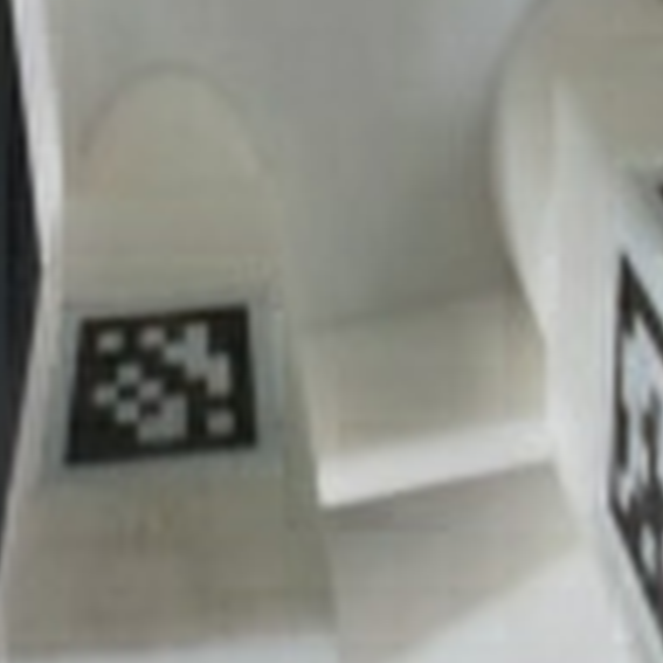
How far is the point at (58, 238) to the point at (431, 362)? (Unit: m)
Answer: 0.067 m.
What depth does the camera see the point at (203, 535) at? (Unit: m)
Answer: 0.106 m.
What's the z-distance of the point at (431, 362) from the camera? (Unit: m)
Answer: 0.184 m.
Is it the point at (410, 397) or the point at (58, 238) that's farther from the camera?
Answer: The point at (410, 397).
